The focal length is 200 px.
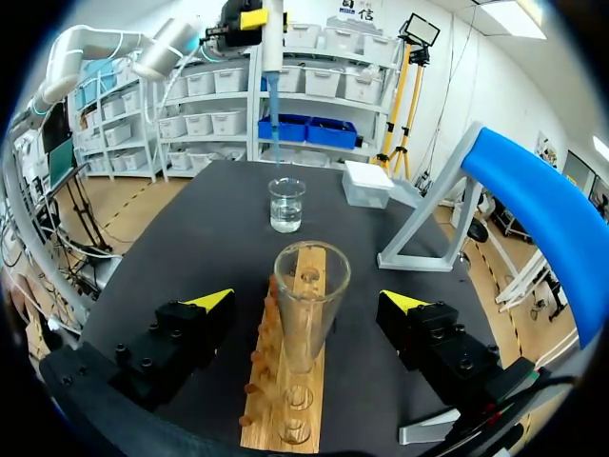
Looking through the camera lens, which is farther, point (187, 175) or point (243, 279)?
point (187, 175)

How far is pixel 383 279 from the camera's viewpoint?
303 mm

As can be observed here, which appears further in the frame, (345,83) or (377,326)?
(345,83)

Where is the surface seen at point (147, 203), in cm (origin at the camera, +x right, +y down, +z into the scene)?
(-169.7, -20.0, 161.3)

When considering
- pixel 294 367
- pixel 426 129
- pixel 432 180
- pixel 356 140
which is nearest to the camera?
pixel 294 367

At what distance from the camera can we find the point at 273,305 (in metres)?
0.239

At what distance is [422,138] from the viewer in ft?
6.484

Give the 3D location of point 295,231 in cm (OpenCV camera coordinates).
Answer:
(-2.5, 1.8, 37.7)

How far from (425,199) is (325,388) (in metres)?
0.277

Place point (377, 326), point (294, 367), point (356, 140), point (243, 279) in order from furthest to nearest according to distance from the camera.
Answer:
point (356, 140) > point (243, 279) > point (377, 326) > point (294, 367)

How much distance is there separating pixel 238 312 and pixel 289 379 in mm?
146

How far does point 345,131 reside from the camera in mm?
1503

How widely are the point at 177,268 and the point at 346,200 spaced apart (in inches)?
15.64

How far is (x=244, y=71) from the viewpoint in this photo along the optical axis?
1.354 m

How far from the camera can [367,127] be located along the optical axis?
200.2 centimetres

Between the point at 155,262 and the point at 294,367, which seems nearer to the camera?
the point at 294,367

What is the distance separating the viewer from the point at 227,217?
1.277ft

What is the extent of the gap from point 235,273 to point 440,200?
12.53 inches

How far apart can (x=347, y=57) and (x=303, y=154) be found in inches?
42.59

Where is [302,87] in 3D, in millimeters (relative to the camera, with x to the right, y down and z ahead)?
(-58, -1162, 1450)

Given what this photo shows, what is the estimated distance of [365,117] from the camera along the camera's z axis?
193.9 centimetres

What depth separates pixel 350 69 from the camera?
1204 millimetres

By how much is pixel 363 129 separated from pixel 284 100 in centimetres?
93.4
